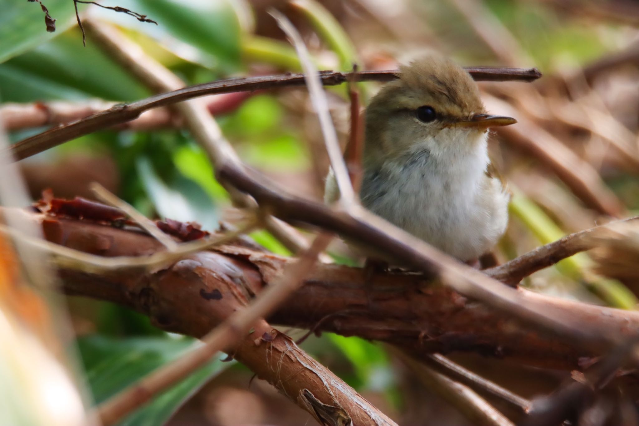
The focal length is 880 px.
Question: i need the depth for the small brown bird
A rough figure will do.
Answer: About 27 centimetres

